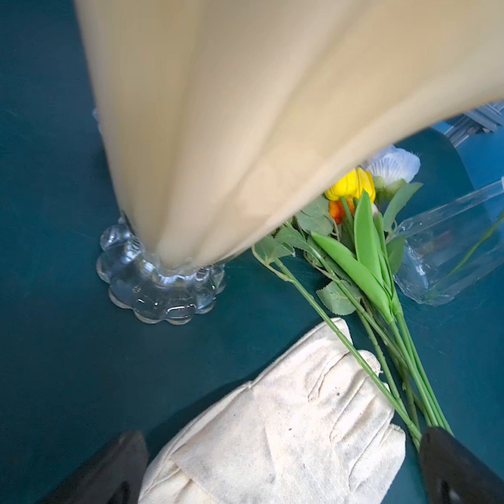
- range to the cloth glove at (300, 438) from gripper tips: 13.8 cm
